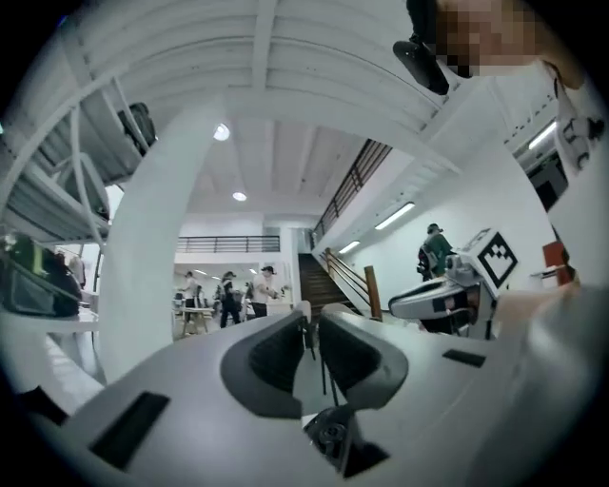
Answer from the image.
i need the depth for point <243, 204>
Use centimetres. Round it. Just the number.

626

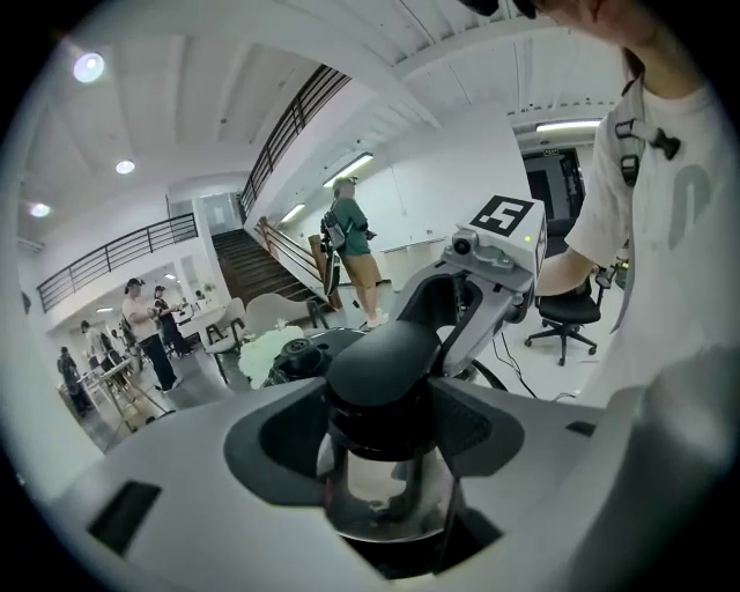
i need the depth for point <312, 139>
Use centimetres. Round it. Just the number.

190

